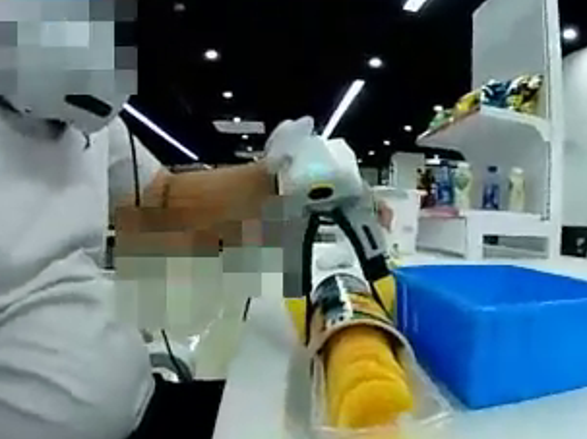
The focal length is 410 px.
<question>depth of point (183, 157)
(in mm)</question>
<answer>The depth is 6076 mm.</answer>
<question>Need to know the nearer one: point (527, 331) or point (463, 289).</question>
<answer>Looks like point (527, 331).</answer>
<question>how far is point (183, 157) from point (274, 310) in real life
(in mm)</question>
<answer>I'd say 5846 mm.</answer>
